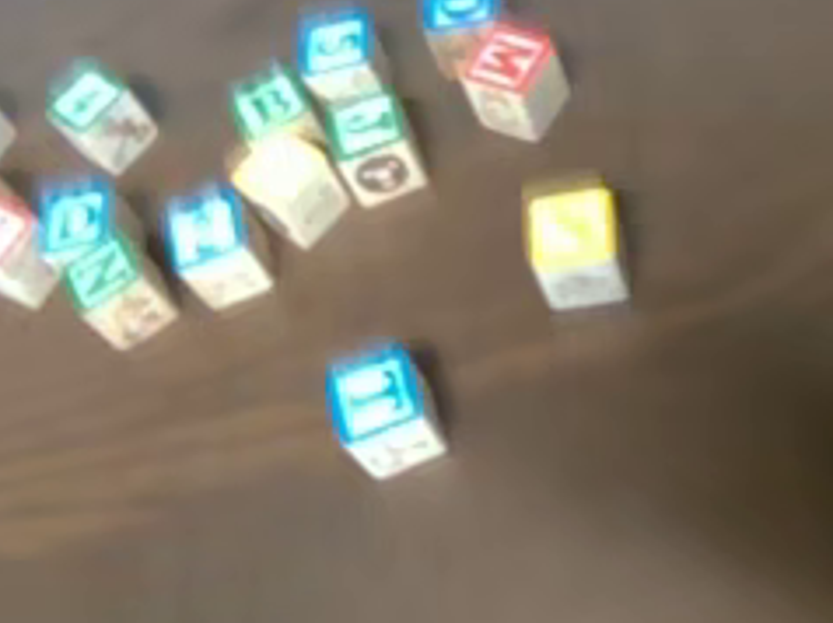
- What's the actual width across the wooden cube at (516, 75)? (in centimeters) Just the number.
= 3.9
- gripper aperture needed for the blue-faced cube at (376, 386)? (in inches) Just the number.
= 1.3
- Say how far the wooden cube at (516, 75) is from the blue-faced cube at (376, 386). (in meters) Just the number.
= 0.141
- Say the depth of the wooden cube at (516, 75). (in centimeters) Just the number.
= 44.6
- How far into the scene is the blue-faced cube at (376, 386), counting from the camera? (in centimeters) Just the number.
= 39.7
